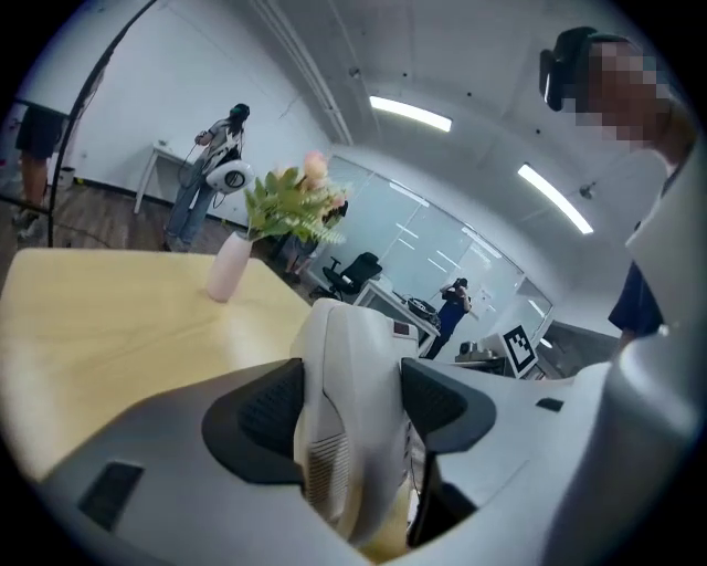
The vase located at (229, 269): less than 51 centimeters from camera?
Yes
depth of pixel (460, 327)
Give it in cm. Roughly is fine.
262
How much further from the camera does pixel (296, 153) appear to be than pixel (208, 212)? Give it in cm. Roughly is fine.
59
